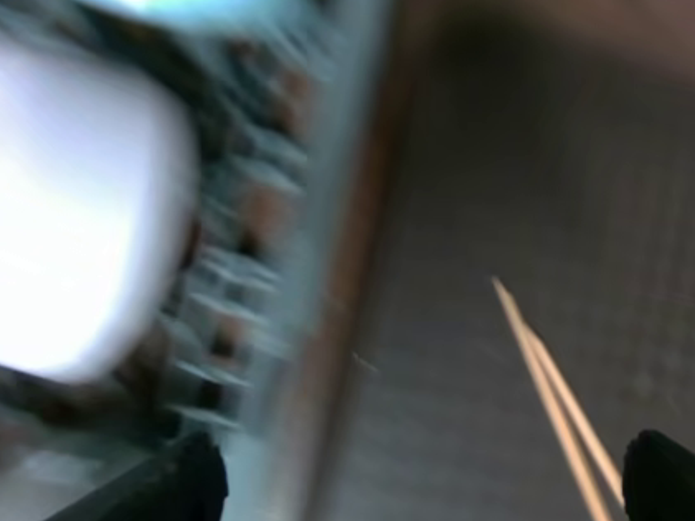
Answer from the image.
The point at column 243, row 500 has a depth from the camera of 26.8 cm.
The distance between the lens and the point at column 65, row 368 is 19.2 cm.
Measured from the camera, the point at column 504, row 142 is 29.4 cm away.
The real-world distance between the point at column 538, row 205 and the point at column 377, row 319 is approximately 11.2 cm.
The point at column 398, row 198 and the point at column 504, row 142 sit about 6.9 cm from each other.
